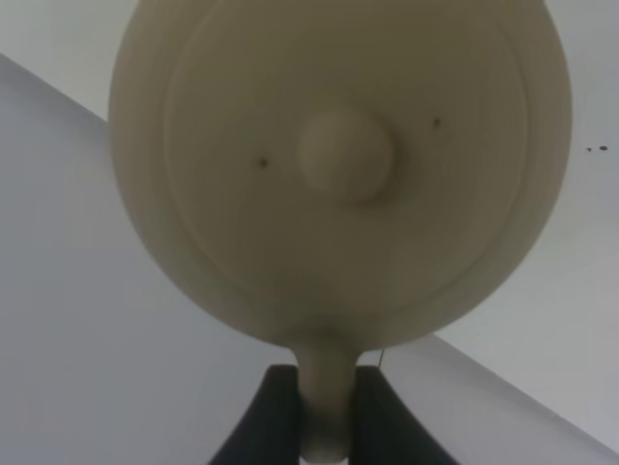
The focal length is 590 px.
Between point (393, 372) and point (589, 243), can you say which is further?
point (393, 372)

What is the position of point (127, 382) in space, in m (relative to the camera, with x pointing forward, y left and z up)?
(0.389, 0.119, -0.100)

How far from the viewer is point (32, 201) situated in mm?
316

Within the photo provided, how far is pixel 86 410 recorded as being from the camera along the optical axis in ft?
1.301

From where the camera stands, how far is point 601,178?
272mm

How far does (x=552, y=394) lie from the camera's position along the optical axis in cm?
40.7

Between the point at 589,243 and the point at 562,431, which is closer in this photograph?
the point at 589,243

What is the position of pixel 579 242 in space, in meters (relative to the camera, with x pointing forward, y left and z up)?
(0.313, -0.143, -0.007)

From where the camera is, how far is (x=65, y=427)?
0.402 meters

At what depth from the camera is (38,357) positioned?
14.88 inches

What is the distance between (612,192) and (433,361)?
0.661 ft

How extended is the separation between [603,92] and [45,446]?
39.8cm

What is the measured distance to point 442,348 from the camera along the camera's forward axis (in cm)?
43.2

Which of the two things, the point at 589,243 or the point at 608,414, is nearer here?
the point at 589,243

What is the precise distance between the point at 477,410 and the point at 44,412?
0.981 feet

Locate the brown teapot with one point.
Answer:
(338, 166)

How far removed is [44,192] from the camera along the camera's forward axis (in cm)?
31.4

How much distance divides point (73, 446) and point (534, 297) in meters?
0.319
